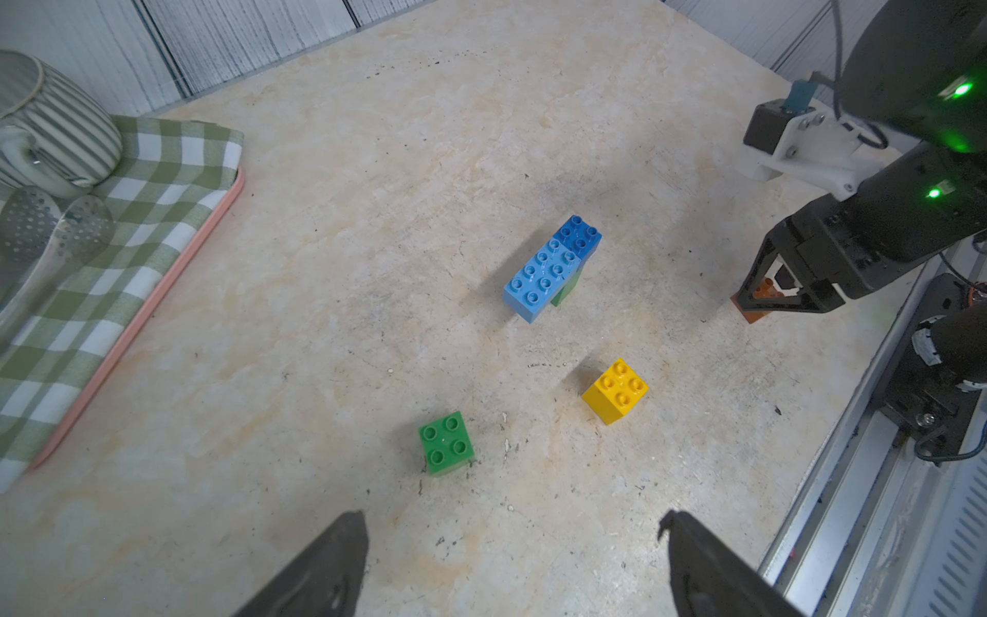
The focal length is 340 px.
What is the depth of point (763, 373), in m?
0.321
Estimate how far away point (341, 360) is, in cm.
29.1
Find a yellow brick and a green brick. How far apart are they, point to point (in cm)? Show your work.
Yellow brick: pixel (615, 393), depth ≈ 26.2 cm
Green brick: pixel (443, 435), depth ≈ 23.9 cm
Offset in the image plane ≈ 12.8 cm
Depth offset = 26.2 − 23.9 = 2.3 cm
Distance = √(offset in the image plane² + depth offset²) = √(12.8² + 2.3²) = 13.0 cm
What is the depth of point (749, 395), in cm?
31.1
